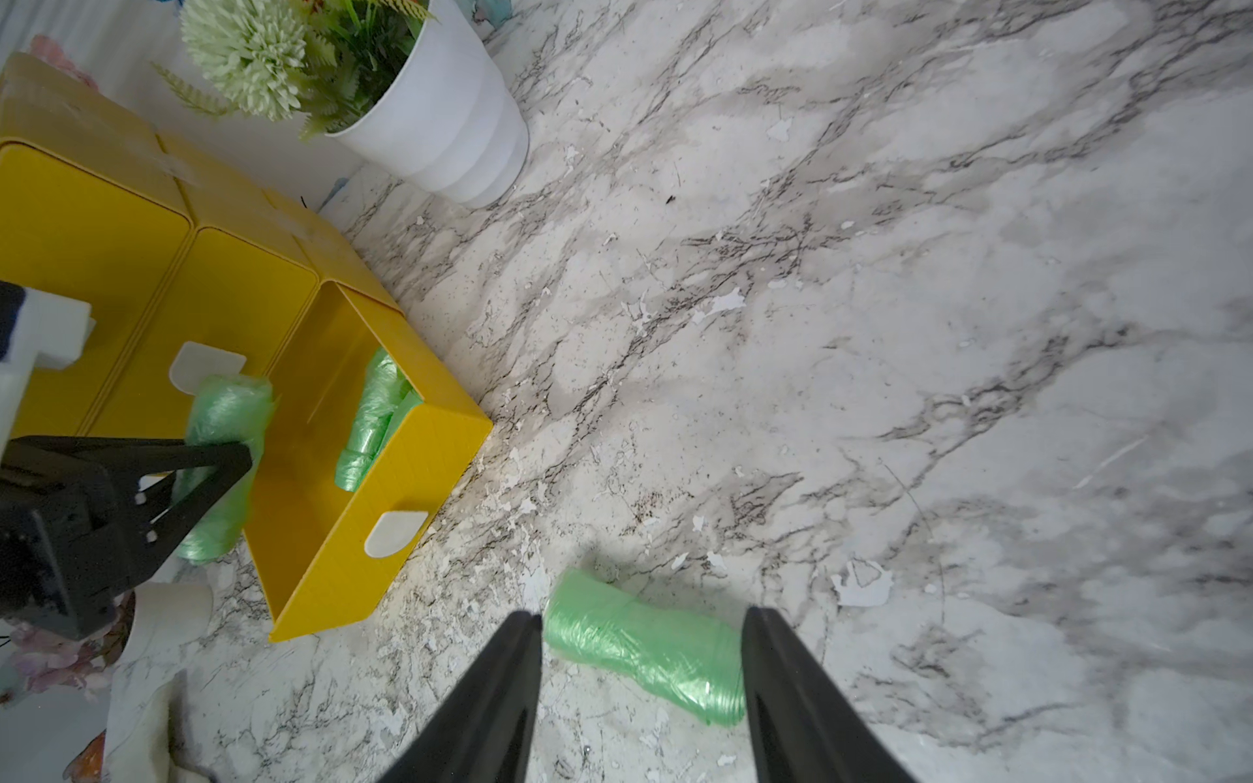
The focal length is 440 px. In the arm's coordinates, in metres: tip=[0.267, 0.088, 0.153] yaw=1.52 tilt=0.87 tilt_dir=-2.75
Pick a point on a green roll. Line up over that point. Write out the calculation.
Green roll: pixel (676, 650)
Spot straight below the gripper: (765, 580)
Gap right in the picture: about -0.037 m
Gap up in the picture: about -0.028 m
Picture right, in the arm's axes = (cos(yaw), sin(yaw)) = (cos(1.52), sin(1.52)) = (0.051, 0.999)
Picture up, in the arm's axes = (-sin(yaw), cos(yaw)) = (-0.999, 0.051)
Move = gap right * picture right + gap up * picture up = -0.037 * (0.051, 0.999) + (-0.028) * (-0.999, 0.051) = (0.026, -0.038) m
New position = tip + move = (0.267, 0.088) + (0.026, -0.038) = (0.293, 0.050) m
Length of the move = sqrt(0.026^2 + (-0.038)^2) = 0.046 m
Lined up before moving (within 0.02 m)? 0.046 >= 0.02, so no
